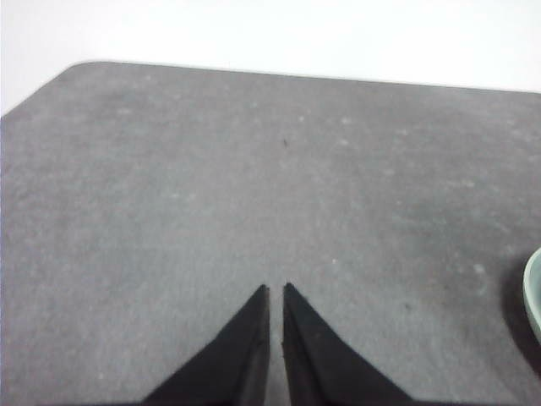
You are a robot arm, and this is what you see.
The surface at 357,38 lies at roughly 27 inches from the camera.
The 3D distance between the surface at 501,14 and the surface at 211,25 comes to 20 inches.
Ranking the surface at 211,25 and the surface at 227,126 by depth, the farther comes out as the surface at 211,25.
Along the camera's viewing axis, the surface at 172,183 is 15 inches out.
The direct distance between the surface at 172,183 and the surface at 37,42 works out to 19 inches.
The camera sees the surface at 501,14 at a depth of 26 inches.
